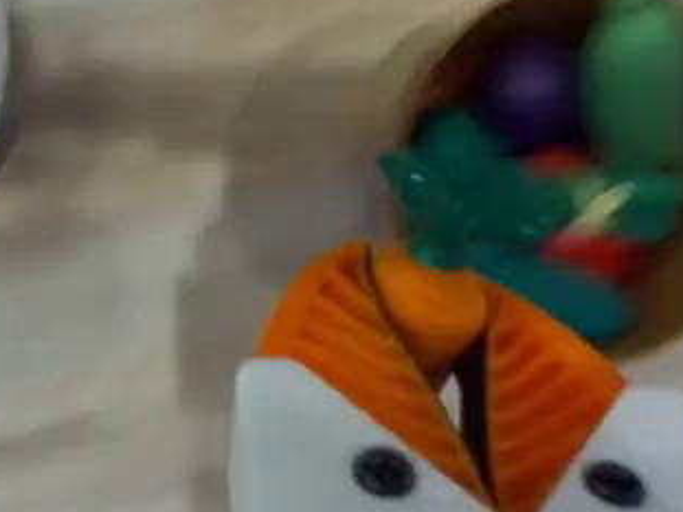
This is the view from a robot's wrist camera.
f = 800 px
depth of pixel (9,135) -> 36.6 cm.
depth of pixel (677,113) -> 33.6 cm.
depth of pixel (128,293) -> 37.5 cm.
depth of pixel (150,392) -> 37.3 cm.
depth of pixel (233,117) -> 39.2 cm.
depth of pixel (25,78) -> 37.6 cm.
